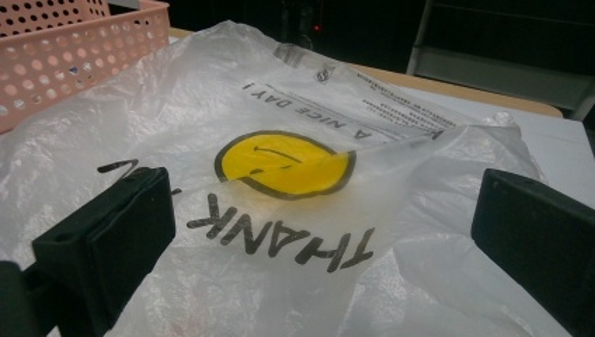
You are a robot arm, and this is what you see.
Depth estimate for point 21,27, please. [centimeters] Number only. 43.9
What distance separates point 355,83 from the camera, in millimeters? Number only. 319
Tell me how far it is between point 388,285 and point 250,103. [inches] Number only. 8.8
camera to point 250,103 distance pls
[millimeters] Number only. 321
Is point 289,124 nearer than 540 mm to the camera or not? yes
